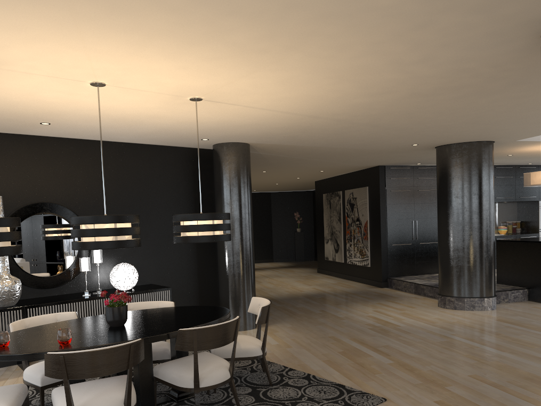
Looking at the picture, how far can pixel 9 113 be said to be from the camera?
15.5ft

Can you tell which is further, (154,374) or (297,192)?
(297,192)

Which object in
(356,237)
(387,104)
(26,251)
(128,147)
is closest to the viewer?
(387,104)

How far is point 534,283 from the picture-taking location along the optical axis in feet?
26.7

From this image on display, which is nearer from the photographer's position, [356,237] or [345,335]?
[345,335]

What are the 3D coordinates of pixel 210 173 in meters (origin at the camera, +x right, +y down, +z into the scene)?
(-0.93, -0.45, 7.33)

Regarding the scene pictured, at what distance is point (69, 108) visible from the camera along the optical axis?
4.61 metres

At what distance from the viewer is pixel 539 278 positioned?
26.3 feet

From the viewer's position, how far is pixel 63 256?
19.3ft

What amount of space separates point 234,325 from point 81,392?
1215 mm

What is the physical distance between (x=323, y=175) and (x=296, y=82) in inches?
334

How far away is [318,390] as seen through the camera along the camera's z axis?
4166 mm

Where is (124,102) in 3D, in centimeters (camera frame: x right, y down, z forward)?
(-135, -93, 446)

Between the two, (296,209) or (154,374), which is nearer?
(154,374)

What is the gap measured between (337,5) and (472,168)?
5.78m

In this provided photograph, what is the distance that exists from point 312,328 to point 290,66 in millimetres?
4229

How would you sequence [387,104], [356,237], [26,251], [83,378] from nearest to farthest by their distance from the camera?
[83,378]
[387,104]
[26,251]
[356,237]

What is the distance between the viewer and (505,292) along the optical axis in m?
8.10

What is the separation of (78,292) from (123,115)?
2.44 m

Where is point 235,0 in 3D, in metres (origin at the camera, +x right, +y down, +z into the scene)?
(-0.18, -1.05, 2.56)

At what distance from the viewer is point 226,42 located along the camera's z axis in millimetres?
3133

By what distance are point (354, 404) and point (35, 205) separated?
171 inches

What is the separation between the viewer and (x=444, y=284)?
786 centimetres
